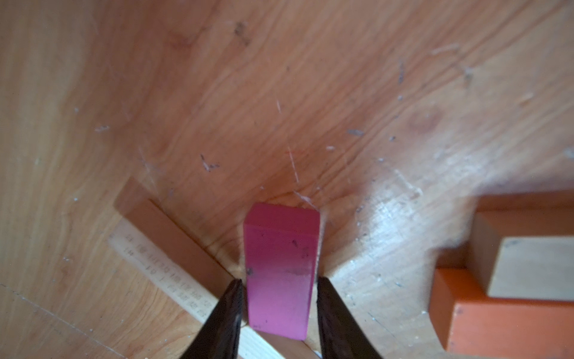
Find the true width of the magenta block at (279, 228). Use cm. A rough figure will do. Say it as you would aloud. Answer: Three centimetres.
I'd like the real length of the magenta block at (279, 228), please. Use cm. A rough figure will do. Say it as you would aloud. Answer: Six centimetres.
